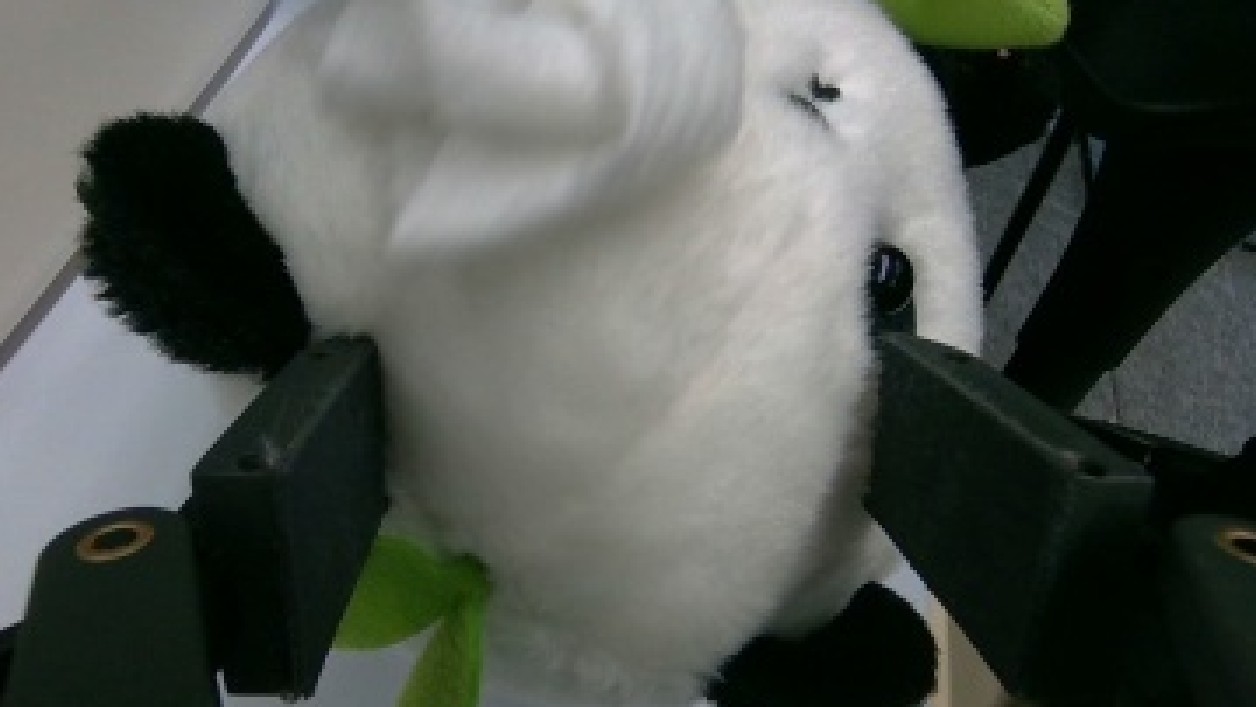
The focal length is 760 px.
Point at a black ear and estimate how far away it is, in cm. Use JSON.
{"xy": [187, 267], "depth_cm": 8.6}
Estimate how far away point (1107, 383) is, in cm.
100.2
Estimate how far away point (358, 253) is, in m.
0.083
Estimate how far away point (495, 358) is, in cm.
8.1
